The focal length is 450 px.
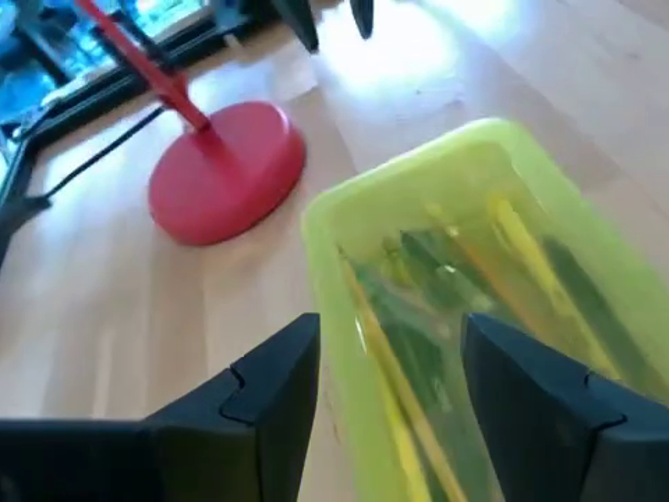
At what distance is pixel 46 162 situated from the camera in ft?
1.89

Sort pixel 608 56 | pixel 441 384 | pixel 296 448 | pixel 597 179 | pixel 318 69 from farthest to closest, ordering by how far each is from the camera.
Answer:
pixel 318 69, pixel 608 56, pixel 597 179, pixel 441 384, pixel 296 448

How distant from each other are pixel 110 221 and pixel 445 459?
38.2 centimetres

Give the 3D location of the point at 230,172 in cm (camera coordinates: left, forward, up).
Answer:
(8.5, 37.2, 6.5)

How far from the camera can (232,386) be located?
68 mm

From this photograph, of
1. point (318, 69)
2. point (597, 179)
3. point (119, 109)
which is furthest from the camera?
point (119, 109)

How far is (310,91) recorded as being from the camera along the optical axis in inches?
17.93

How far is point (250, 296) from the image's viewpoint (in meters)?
0.32

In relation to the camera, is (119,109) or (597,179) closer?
(597,179)

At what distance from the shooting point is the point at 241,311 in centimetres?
31.8

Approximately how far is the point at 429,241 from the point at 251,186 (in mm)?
151

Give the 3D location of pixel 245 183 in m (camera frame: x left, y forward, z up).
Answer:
(0.070, 0.359, 0.054)

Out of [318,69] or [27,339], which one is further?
[318,69]

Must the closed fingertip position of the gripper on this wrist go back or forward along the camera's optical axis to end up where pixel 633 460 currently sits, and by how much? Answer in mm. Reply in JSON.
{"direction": "back", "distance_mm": 62}

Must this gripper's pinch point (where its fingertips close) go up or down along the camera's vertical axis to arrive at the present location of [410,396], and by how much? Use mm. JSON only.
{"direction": "down", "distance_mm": 58}

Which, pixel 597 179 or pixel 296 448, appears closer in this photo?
pixel 296 448

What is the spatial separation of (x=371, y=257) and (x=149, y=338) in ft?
0.58

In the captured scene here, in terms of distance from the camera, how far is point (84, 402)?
0.32 m

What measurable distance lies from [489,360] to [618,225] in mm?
228

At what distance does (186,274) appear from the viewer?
0.36 meters

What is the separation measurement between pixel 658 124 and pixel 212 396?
1.100 feet

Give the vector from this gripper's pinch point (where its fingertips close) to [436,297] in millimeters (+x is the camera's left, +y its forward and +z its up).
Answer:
(-50, 158, -8)

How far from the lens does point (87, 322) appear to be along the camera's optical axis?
1.206 feet

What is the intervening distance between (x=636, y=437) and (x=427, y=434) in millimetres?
190

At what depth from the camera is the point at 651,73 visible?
31.4cm

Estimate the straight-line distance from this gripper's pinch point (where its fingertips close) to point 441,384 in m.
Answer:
0.15

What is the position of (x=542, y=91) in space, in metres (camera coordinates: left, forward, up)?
(-0.158, 0.341, 0.121)
